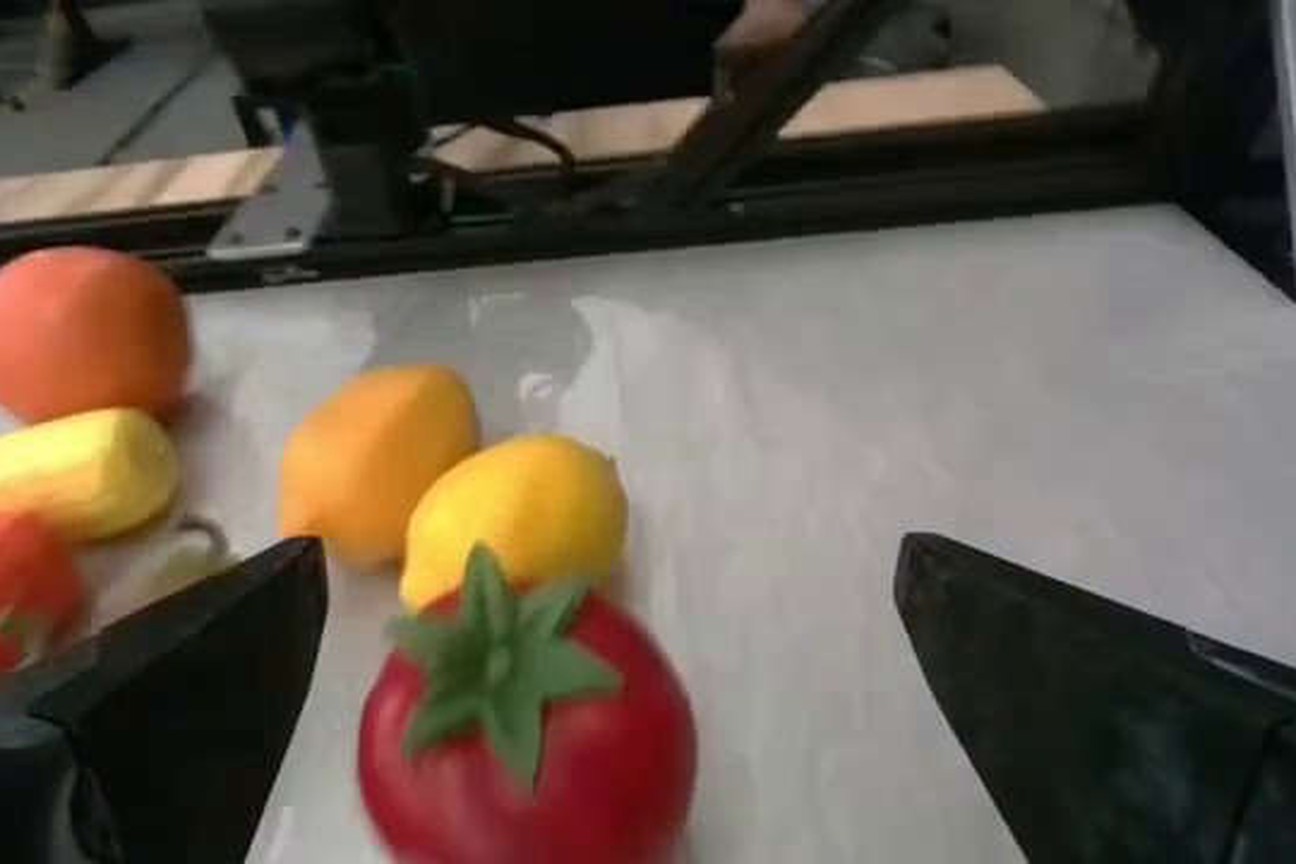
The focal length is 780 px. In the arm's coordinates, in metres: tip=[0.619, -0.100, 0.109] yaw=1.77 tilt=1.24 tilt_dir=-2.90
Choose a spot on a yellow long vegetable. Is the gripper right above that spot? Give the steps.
Yellow long vegetable: at (8, 483)
Going straight down, the gripper lands at: (624, 721)
Offset right in the image ~ -0.187 m
Offset up in the image ~ 0.106 m
Image right, in the arm's axes = (cos(yaw), sin(yaw)) = (cos(1.77), sin(1.77)) = (-0.198, 0.980)
Image up, in the arm's axes = (-sin(yaw), cos(yaw)) = (-0.980, -0.198)
Move = offset right * image right + offset up * image up = -0.187 * (-0.198, 0.980) + 0.106 * (-0.980, -0.198) = (-0.067, -0.204) m
Target = tip + move = (0.619, -0.100) + (-0.067, -0.204) = (0.552, -0.304) m
Distance to move = sqrt((-0.067)**2 + (-0.204)**2) = 0.215 m
Lined up (within 0.02 m)? 0.215 >= 0.02, so no
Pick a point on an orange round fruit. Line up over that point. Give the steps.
Orange round fruit: at (80, 332)
Going straight down, the gripper lands at: (624, 721)
Offset right in the image ~ -0.175 m
Offset up in the image ~ 0.156 m
Image right, in the arm's axes = (cos(yaw), sin(yaw)) = (cos(1.77), sin(1.77)) = (-0.198, 0.980)
Image up, in the arm's axes = (-sin(yaw), cos(yaw)) = (-0.980, -0.198)
Move = offset right * image right + offset up * image up = -0.175 * (-0.198, 0.980) + 0.156 * (-0.980, -0.198) = (-0.118, -0.202) m
Target = tip + move = (0.619, -0.100) + (-0.118, -0.202) = (0.501, -0.302) m
Distance to move = sqrt((-0.118)**2 + (-0.202)**2) = 0.234 m
Lined up to begin with (within 0.02 m)? 0.234 >= 0.02, so no
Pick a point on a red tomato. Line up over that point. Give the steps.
Red tomato: at (529, 723)
Going straight down, the gripper lands at: (624, 721)
Offset right in the image ~ -0.015 m
Offset up in the image ~ -0.001 m
Image right, in the arm's axes = (cos(yaw), sin(yaw)) = (cos(1.77), sin(1.77)) = (-0.198, 0.980)
Image up, in the arm's axes = (-sin(yaw), cos(yaw)) = (-0.980, -0.198)
Move = offset right * image right + offset up * image up = -0.015 * (-0.198, 0.980) + (-0.001) * (-0.980, -0.198) = (0.004, -0.015) m
Target = tip + move = (0.619, -0.100) + (0.004, -0.015) = (0.623, -0.115) m
Distance to move = sqrt(0.004**2 + (-0.015)**2) = 0.016 m
Lined up to begin with (within 0.02 m)? 0.016 < 0.02, so yes
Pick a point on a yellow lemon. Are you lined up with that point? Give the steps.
Yellow lemon: at (514, 510)
Going straight down, the gripper lands at: (624, 721)
Offset right in the image ~ -0.022 m
Offset up in the image ~ 0.064 m
Image right, in the arm's axes = (cos(yaw), sin(yaw)) = (cos(1.77), sin(1.77)) = (-0.198, 0.980)
Image up, in the arm's axes = (-sin(yaw), cos(yaw)) = (-0.980, -0.198)
Move = offset right * image right + offset up * image up = -0.022 * (-0.198, 0.980) + 0.064 * (-0.980, -0.198) = (-0.058, -0.034) m
Target = tip + move = (0.619, -0.100) + (-0.058, -0.034) = (0.561, -0.134) m
Distance to move = sqrt((-0.058)**2 + (-0.034)**2) = 0.067 m
Lined up (within 0.02 m)? 0.067 >= 0.02, so no
